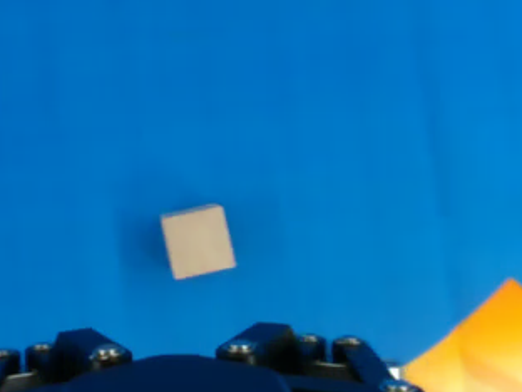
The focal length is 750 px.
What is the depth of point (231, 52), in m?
0.40
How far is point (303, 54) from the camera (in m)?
0.40
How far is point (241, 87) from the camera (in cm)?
39.9
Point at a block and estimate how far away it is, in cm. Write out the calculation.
Position in the image: (193, 226)
Opposite edges: (191, 210), (205, 274)
Size in pixels = √((205 − 191)² + (274 − 210)²) = 66 px
Physical size ≈ 3.3 cm
Depth = focal length × physical size ÷ size in pixels = 750 × 3.3 ÷ 66 = 37.5 cm
